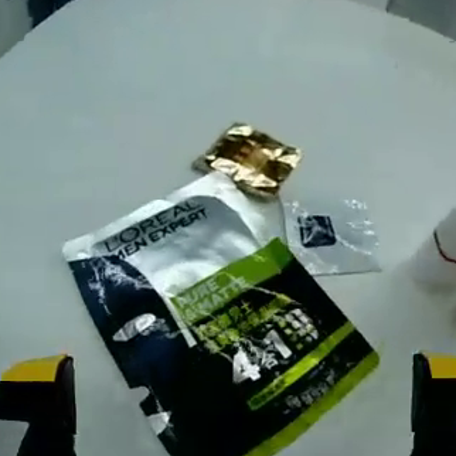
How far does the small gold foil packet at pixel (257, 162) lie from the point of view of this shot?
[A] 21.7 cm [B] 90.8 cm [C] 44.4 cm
[A]
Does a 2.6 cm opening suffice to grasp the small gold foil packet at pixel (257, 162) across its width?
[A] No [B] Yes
[A]
